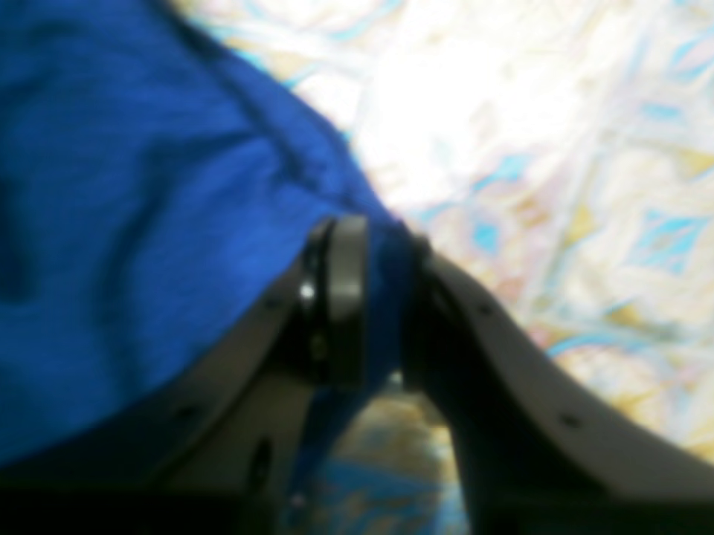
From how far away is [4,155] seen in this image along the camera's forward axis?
162 mm

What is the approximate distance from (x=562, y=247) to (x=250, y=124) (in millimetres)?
139

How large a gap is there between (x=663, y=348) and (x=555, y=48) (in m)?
0.14

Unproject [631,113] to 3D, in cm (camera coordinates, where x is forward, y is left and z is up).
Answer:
(16.3, -11.4, 6.4)

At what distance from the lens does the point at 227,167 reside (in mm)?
159

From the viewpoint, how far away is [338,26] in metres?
0.17

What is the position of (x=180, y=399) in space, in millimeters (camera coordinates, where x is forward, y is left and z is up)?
(61, 26, -20)

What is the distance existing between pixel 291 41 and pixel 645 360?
207 millimetres

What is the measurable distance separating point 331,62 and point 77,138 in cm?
10.3

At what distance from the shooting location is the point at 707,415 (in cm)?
18.0

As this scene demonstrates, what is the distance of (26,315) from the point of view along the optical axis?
0.559ft

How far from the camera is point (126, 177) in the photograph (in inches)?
6.32

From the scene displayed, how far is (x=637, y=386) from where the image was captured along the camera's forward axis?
7.07 inches

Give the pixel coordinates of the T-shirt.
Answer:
[122,224]

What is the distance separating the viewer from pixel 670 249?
170 mm
